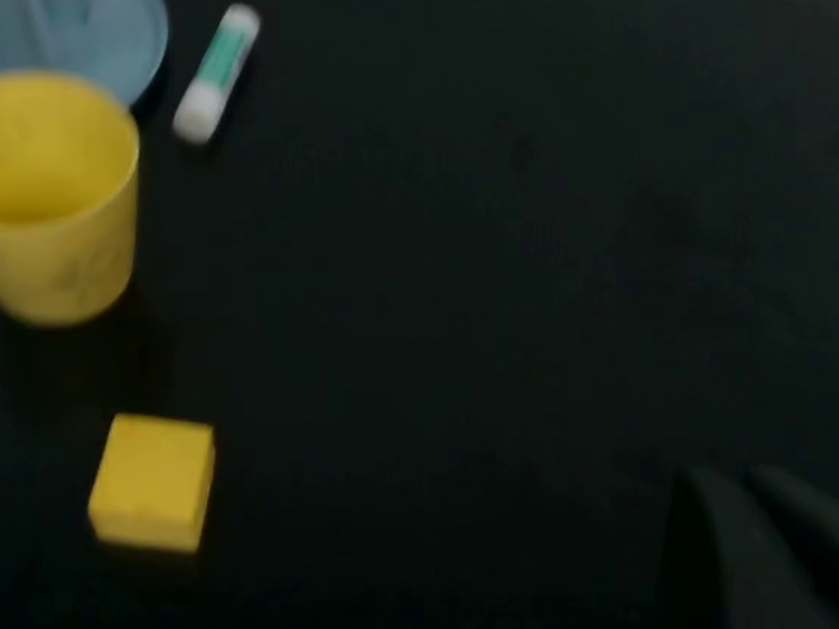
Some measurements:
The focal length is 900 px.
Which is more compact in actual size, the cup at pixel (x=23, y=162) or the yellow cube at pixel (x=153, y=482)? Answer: The yellow cube
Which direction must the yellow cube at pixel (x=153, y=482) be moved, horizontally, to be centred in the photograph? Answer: Right
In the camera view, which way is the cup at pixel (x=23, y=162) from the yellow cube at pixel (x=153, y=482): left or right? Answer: Left
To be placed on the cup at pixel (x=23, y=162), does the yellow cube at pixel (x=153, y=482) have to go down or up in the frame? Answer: Up
